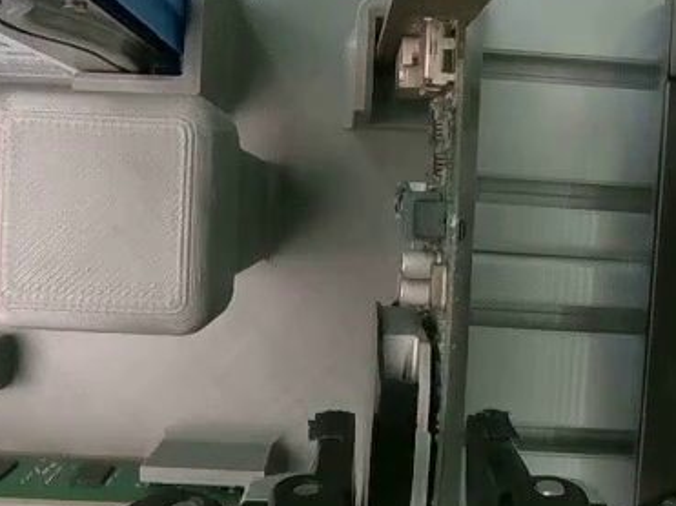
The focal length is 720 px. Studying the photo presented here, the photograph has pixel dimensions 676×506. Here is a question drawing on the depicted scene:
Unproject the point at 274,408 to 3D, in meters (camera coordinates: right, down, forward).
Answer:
(-0.020, 0.049, 0.229)

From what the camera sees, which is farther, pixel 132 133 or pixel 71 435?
pixel 71 435

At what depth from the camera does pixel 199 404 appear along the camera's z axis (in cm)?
22.9

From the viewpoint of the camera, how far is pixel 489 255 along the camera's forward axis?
22.9cm

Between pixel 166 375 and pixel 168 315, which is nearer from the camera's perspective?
pixel 168 315

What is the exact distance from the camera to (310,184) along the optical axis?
22.4 cm

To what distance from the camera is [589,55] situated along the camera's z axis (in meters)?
0.222

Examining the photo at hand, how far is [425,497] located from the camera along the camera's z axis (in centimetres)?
14.5

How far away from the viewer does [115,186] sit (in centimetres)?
8.6

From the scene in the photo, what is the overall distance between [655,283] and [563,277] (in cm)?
2.8

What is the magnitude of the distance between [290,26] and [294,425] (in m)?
0.125

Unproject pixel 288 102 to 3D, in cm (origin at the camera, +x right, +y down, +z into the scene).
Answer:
(-1.5, -4.7, 22.2)

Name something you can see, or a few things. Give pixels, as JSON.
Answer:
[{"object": "gpu", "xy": [438, 230]}]

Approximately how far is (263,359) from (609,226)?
118mm

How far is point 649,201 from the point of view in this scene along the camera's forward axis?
225mm

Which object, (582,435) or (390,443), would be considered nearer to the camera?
(390,443)

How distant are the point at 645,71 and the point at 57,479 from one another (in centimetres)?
22.0

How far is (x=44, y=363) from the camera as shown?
23.0 centimetres
